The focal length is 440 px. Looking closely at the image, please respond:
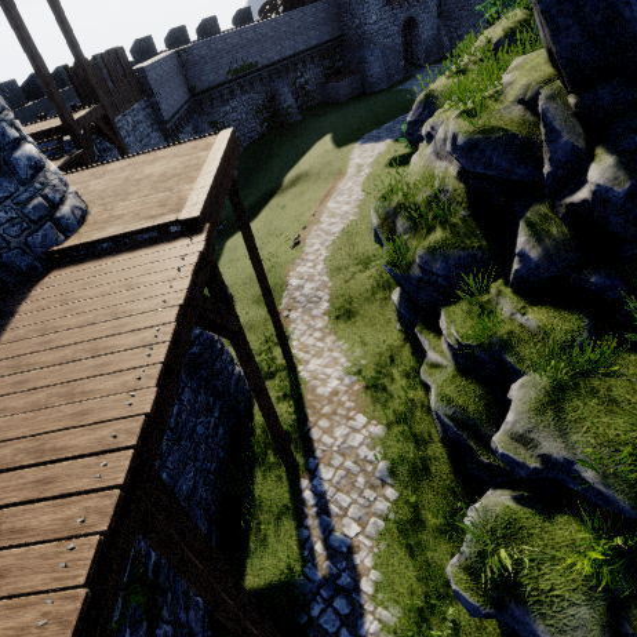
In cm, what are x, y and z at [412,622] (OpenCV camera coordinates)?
(153, 494, 670)

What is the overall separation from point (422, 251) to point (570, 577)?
20.4 ft

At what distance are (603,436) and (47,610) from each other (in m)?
6.17

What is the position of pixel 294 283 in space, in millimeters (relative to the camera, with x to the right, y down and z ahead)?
(-894, -1180, 16165)

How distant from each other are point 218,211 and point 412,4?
4325 centimetres

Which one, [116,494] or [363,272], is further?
[363,272]

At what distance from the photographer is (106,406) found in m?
3.50

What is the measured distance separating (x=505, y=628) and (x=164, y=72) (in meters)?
30.0

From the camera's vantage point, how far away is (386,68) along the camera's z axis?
133 feet

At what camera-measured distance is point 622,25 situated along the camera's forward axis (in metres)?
7.20

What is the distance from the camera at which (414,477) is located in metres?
8.61

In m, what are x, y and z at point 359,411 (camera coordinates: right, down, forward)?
(0.94, 2.22, 10.18)

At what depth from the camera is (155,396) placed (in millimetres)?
3495

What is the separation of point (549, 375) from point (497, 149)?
454cm

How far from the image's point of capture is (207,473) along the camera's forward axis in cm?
887

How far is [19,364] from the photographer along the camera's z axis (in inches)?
171

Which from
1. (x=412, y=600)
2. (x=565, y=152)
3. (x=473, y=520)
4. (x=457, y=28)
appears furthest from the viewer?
(x=457, y=28)

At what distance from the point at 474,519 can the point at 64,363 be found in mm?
5667

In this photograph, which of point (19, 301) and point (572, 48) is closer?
point (19, 301)

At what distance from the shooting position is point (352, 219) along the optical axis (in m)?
19.0

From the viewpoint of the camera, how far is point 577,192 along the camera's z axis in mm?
7485

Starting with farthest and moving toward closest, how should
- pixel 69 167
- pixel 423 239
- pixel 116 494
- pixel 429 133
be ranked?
pixel 69 167, pixel 429 133, pixel 423 239, pixel 116 494

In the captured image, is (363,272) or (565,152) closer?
(565,152)
